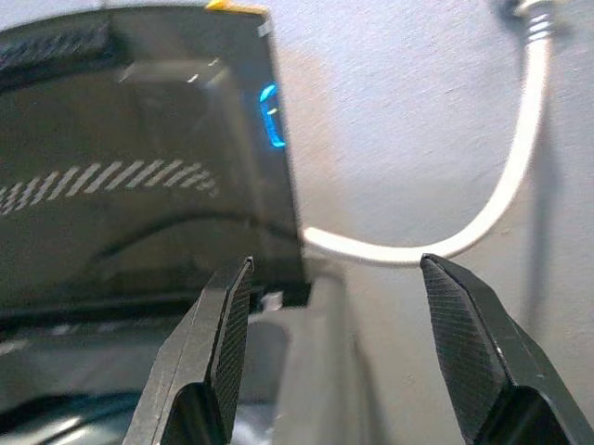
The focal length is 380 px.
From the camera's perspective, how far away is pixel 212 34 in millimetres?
318

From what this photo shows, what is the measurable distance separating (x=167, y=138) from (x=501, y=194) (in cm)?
31.7

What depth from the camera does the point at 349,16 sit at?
0.46m

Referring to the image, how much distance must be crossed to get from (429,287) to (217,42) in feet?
0.95

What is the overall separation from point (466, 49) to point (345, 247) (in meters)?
0.28

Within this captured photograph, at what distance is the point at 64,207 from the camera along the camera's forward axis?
1.317ft

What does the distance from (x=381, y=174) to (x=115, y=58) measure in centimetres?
32.4

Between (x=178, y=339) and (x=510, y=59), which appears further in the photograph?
(x=510, y=59)

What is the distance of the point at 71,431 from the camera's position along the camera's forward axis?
1.537 ft

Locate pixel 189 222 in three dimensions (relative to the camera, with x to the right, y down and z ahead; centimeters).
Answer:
(-10.6, 0.3, 38.6)

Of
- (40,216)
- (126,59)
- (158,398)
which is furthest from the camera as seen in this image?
(40,216)

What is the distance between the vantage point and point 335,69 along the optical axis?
0.47 meters

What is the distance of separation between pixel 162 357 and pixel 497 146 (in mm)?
485

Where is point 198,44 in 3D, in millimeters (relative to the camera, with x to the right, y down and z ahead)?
(-82, -148, 323)

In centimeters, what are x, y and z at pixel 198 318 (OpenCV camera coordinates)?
(-2.0, 2.1, 7.9)

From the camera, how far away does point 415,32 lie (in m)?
0.45

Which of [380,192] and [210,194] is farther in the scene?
[380,192]

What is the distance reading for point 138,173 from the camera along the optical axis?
37.9cm

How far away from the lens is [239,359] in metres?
0.09

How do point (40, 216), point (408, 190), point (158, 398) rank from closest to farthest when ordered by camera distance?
point (158, 398)
point (40, 216)
point (408, 190)

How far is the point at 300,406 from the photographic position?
235mm

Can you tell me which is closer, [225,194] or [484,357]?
[484,357]

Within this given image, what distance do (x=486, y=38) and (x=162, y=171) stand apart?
1.268 feet
